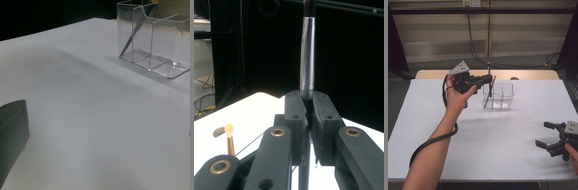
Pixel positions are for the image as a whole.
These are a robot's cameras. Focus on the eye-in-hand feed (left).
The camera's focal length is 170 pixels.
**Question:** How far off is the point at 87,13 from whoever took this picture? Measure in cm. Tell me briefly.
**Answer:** 105.1 cm, roughly.

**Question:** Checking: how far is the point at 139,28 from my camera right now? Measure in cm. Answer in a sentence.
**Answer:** I'd estimate 27.2 cm.

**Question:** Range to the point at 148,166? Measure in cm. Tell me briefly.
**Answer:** Looks like 15.2 cm.

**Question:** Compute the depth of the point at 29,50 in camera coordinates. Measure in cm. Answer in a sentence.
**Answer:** It's about 44.2 cm away.

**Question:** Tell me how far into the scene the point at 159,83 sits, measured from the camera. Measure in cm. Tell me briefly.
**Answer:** Maybe 26.0 cm.

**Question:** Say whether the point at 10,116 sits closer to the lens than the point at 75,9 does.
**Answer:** Yes

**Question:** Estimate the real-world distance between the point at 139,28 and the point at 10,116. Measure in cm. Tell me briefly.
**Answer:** Approximately 25.4 cm.

